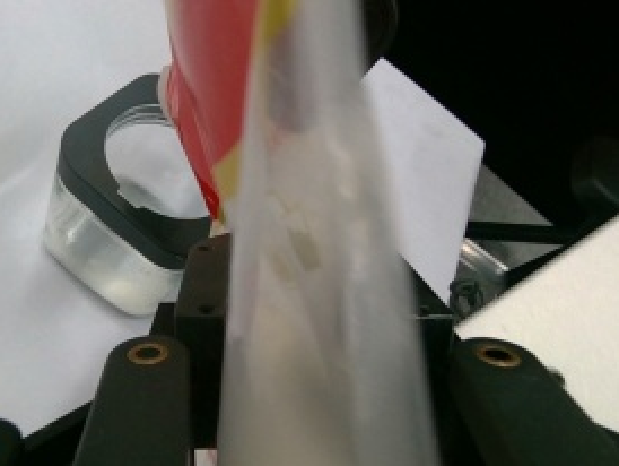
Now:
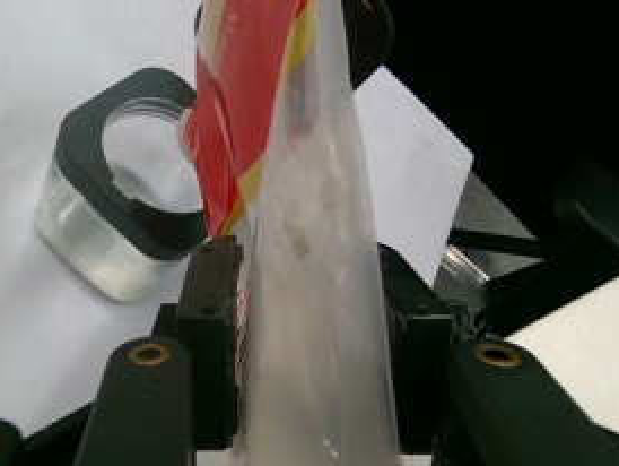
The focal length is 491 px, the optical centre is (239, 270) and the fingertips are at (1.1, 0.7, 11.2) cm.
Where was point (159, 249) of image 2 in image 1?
[170, 258]
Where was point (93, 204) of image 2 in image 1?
[100, 216]
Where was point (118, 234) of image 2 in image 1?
[128, 245]
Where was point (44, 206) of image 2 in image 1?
[51, 224]
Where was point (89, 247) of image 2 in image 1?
[100, 263]
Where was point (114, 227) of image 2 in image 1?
[122, 238]
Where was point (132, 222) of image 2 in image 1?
[140, 232]
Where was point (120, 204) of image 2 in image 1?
[127, 214]
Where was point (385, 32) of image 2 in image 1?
[388, 14]
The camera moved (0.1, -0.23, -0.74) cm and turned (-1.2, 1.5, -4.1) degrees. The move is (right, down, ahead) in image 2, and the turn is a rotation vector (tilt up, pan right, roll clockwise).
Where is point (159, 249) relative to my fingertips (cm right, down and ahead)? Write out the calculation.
Same point in image 1: (170, 258)
Lens distortion: small
Without the rotation = (170, 258) rotated by (1.2, -1.5, 4.1) degrees = (158, 242)
Shift in y = 242 - 249 = -7 px, too small to triangulate
Depth by eye ≈ 19.5 cm
Right of the camera = (x - centre x) * depth / focal length = (159 - 239) * 19.5 / 491 = -3.2 cm
Down from the camera = (y - centre y) * depth / focal length = (249 - 270) * 19.5 / 491 = -0.8 cm
Offset = (right, down, depth) - fingertips = (-3.2, -0.8, 19.5) - (1.1, 0.7, 11.2) = (-4.3, -1.5, 8.3) cm
Between the fingers? no
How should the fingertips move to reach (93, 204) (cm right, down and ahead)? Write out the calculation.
Same point in image 1: (100, 216)
Lens distortion: small
Without the rotation = (100, 216) rotated by (1.2, -1.5, 4.1) degrees = (90, 195)
Shift in y = 195 - 204 = -9 px, too small to triangulate
Depth by eye ≈ 19.6 cm
Right of the camera = (x - centre x) * depth / focal length = (93 - 239) * 19.6 / 491 = -5.8 cm
Down from the camera = (y - centre y) * depth / focal length = (204 - 270) * 19.6 / 491 = -2.6 cm
Offset = (right, down, depth) - fingertips = (-5.8, -2.6, 19.6) - (1.1, 0.7, 11.2) = (-6.9, -3.3, 8.4) cm
Between the fingers? no
